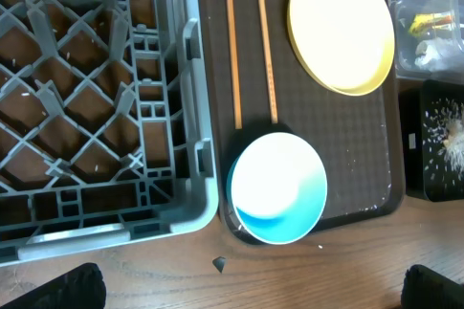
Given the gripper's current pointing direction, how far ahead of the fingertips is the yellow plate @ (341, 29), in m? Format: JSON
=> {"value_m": 0.409}
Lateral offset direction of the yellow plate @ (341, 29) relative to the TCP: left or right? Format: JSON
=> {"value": "right"}
